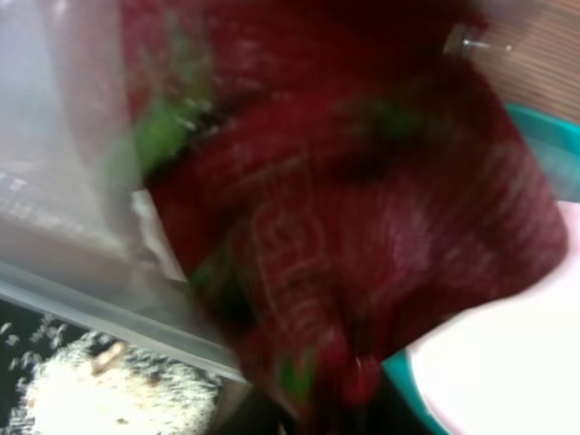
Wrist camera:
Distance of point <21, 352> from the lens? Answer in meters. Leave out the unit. 0.316
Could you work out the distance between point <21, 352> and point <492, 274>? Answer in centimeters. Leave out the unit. 35.1
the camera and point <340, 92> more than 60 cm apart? No
